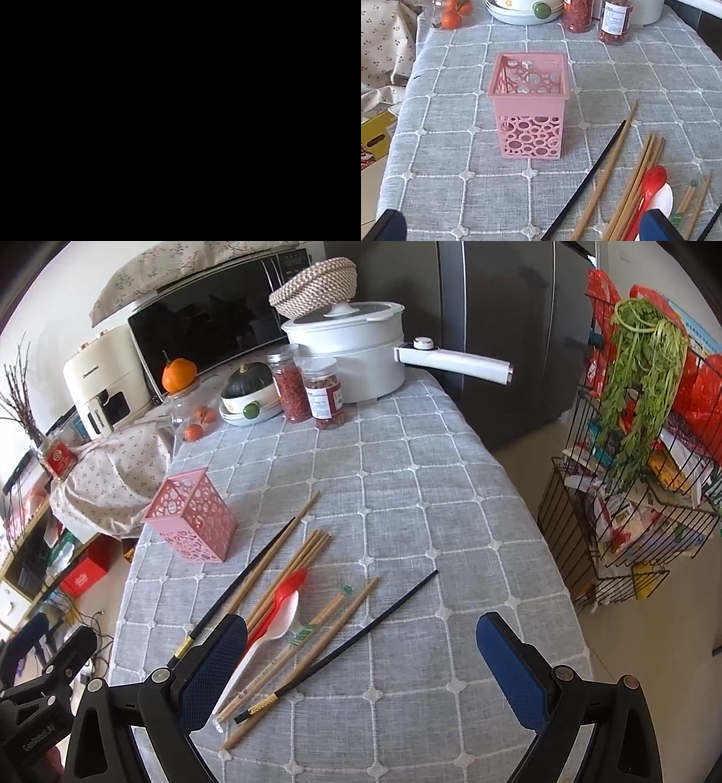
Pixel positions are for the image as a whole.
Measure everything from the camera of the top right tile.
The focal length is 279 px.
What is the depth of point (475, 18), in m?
0.561
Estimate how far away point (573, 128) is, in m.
0.352
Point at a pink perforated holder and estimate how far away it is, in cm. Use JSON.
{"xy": [530, 110], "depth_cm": 26.6}
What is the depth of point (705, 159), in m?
0.304
